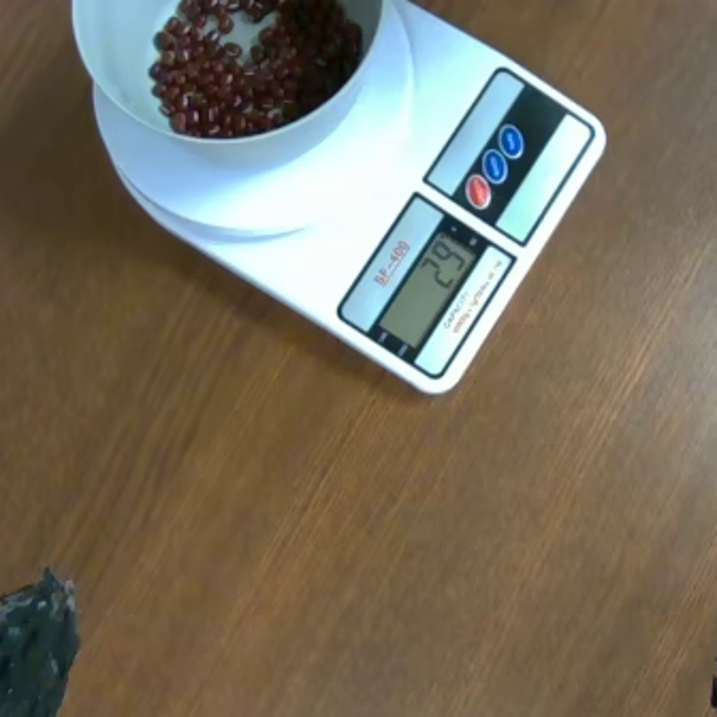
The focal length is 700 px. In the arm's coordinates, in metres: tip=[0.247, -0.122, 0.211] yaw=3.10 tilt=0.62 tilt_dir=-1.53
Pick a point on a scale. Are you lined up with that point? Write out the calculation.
Scale: pixel (391, 231)
Spot straight below the gripper: (431, 536)
Error right in the image ≈ -0.019 m
Error up in the image ≈ 0.136 m
Image right, in the arm's axes = (cos(yaw), sin(yaw)) = (cos(3.10), sin(3.10)) = (-0.999, 0.042)
Image up, in the arm's axes = (-sin(yaw), cos(yaw)) = (-0.042, -0.999)
Move = error right · image right + error up · image up = -0.019 · (-0.999, 0.042) + 0.136 · (-0.042, -0.999) = (0.013, -0.137) m
Target = tip + move = (0.247, -0.122) + (0.013, -0.137) = (0.260, -0.259) m
Length of the move = √(0.013² + (-0.137)²) = 0.138 m
Lined up (within 0.02 m)? 0.138 ≥ 0.02, so no
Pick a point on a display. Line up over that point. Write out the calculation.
Display: pixel (447, 259)
Spot straight below the gripper: (431, 536)
Error right in the image ≈ 0.007 m
Error up in the image ≈ 0.124 m
Image right, in the arm's axes = (cos(yaw), sin(yaw)) = (cos(3.10), sin(3.10)) = (-0.999, 0.042)
Image up, in the arm's axes = (-sin(yaw), cos(yaw)) = (-0.042, -0.999)
Move = error right · image right + error up · image up = 0.007 · (-0.999, 0.042) + 0.124 · (-0.042, -0.999) = (-0.012, -0.124) m
Target = tip + move = (0.247, -0.122) + (-0.012, -0.124) = (0.235, -0.246) m
Length of the move = √((-0.012)² + (-0.124)²) = 0.125 m
Lined up to begin with (within 0.02 m)? 0.125 ≥ 0.02, so no
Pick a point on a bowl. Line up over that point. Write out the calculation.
Bowl: pixel (124, 35)
Spot straight below the gripper: (431, 536)
Error right in the image ≈ -0.127 m
Error up in the image ≈ 0.205 m
Image right, in the arm's axes = (cos(yaw), sin(yaw)) = (cos(3.10), sin(3.10)) = (-0.999, 0.042)
Image up, in the arm's axes = (-sin(yaw), cos(yaw)) = (-0.042, -0.999)
Move = error right · image right + error up · image up = -0.127 · (-0.999, 0.042) + 0.205 · (-0.042, -0.999) = (0.118, -0.210) m
Target = tip + move = (0.247, -0.122) + (0.118, -0.210) = (0.365, -0.332) m
Length of the move = √(0.118² + (-0.210)²) = 0.241 m
Lined up to begin with (within 0.02 m)? 0.241 ≥ 0.02, so no
